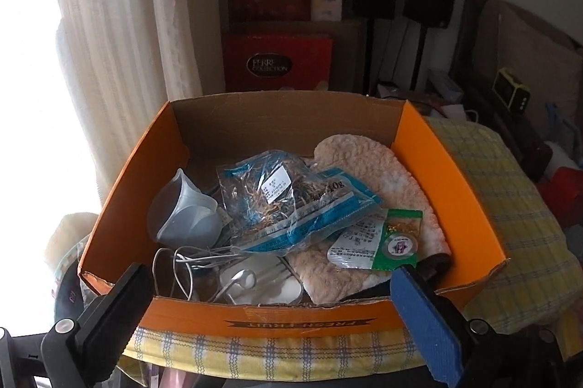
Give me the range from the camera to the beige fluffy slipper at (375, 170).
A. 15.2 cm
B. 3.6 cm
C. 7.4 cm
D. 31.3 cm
D. 31.3 cm
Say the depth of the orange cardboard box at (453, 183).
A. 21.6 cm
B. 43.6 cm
A. 21.6 cm
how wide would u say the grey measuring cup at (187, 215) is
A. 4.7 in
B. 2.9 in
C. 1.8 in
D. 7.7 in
B. 2.9 in
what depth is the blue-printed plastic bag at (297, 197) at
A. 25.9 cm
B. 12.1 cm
A. 25.9 cm
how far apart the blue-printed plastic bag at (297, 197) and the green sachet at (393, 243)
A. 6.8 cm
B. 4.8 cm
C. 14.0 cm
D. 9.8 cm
D. 9.8 cm
